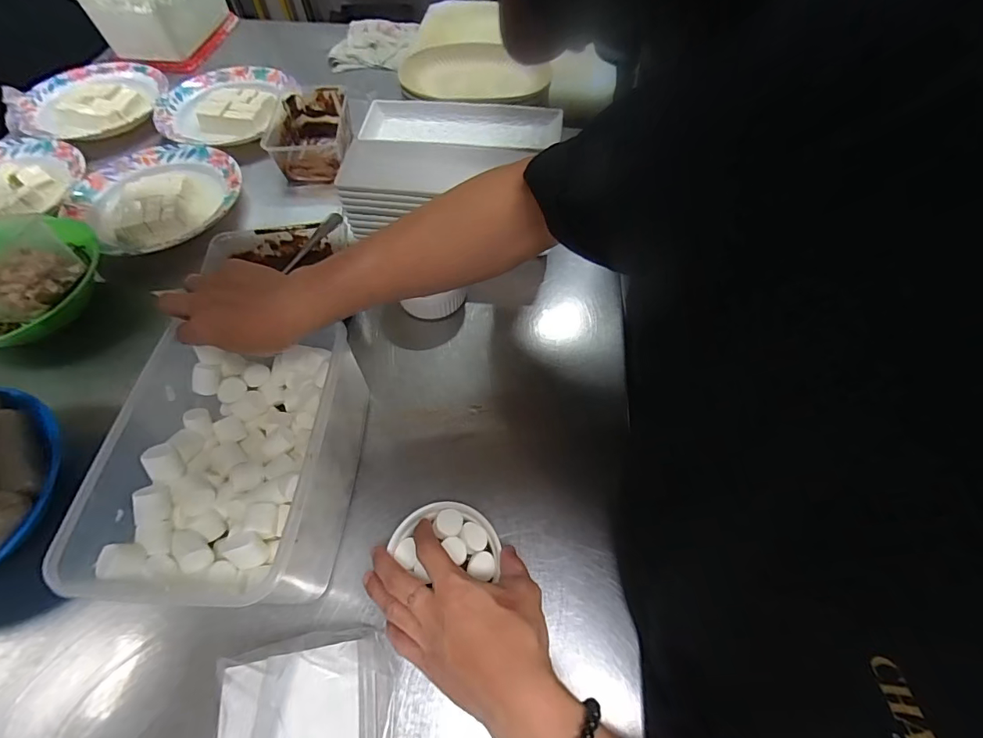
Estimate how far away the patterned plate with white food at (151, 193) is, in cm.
66.3
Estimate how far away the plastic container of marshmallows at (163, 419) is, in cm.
41.3
